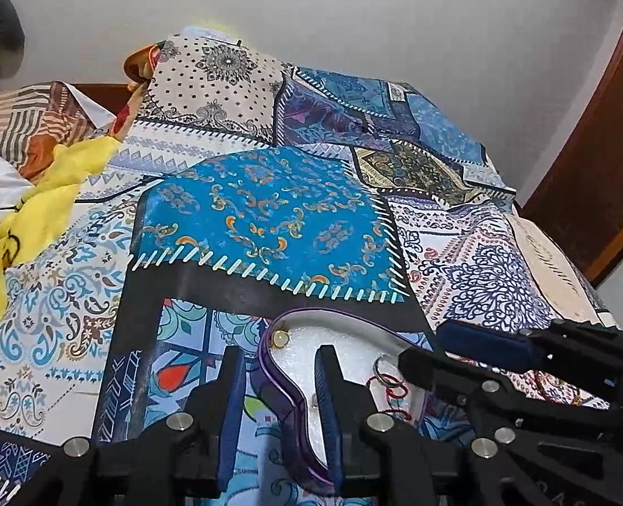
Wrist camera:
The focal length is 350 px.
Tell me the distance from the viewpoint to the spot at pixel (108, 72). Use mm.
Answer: I'd say 1130mm.
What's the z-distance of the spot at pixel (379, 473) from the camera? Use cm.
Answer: Roughly 6.4cm.
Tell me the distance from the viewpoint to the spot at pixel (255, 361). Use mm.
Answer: The depth is 182mm.
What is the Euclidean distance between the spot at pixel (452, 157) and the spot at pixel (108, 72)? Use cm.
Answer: Roughly 135.5cm in a straight line.
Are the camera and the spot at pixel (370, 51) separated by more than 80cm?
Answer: yep
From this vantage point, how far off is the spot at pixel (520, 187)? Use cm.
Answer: The spot at pixel (520, 187) sits about 207.4cm away.
